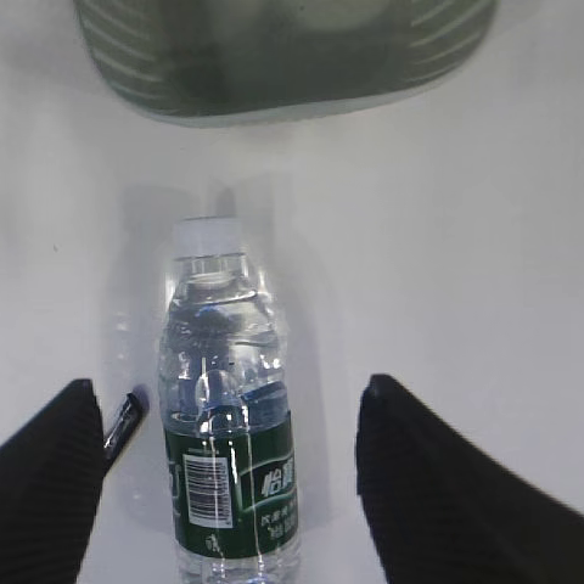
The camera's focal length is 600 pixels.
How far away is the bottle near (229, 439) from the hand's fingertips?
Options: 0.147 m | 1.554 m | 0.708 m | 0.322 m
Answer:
0.147 m
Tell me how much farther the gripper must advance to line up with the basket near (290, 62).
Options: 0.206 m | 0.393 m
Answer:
0.206 m
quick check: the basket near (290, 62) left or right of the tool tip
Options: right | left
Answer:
right
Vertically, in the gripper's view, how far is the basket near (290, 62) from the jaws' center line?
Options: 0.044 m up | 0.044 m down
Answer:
0.044 m up
